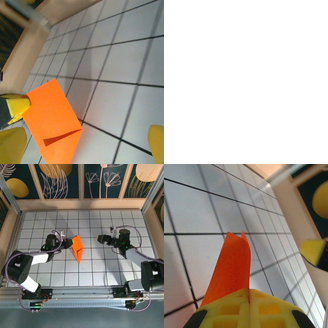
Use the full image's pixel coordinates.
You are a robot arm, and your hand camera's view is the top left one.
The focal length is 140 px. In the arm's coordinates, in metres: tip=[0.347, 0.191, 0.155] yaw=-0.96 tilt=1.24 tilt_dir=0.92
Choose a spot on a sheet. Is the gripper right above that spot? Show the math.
Sheet: at (50, 116)
Where the gripper would land: (158, 157)
Gap right in the picture ≈ -0.135 m
Gap up in the picture ≈ 0.072 m
Picture right, in the arm's axes = (cos(yaw), sin(yaw)) = (cos(-0.96), sin(-0.96)) = (0.574, -0.819)
Picture up, in the arm's axes = (-sin(yaw), cos(yaw)) = (0.819, 0.574)
Move = gap right × picture right + gap up × picture up = -0.135 × (0.574, -0.819) + 0.072 × (0.819, 0.574) = (-0.019, 0.152) m
Goal = tip + move = (0.347, 0.191) + (-0.019, 0.152) = (0.328, 0.343) m
Length of the move = √((-0.019)² + 0.152²) = 0.153 m
Lined up (within 0.02 m)? 0.153 ≥ 0.02, so no
